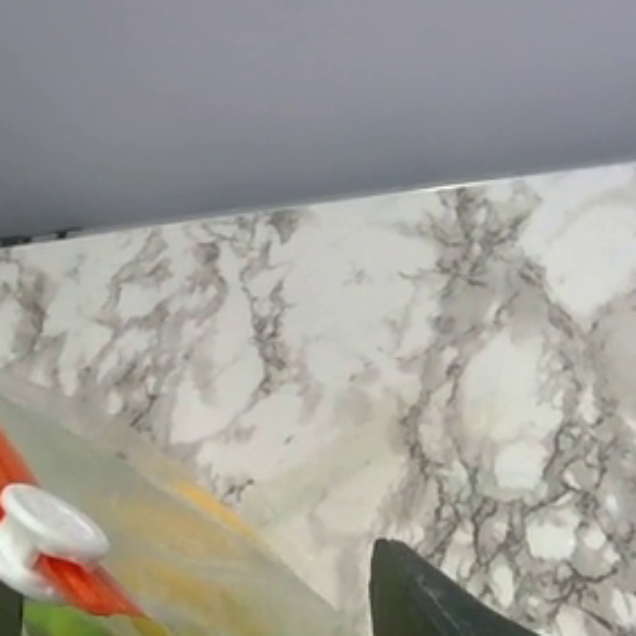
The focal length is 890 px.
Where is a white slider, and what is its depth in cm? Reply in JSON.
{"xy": [39, 524], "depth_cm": 12.4}
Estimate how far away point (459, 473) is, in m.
0.424
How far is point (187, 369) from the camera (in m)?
0.517
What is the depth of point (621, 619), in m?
0.356
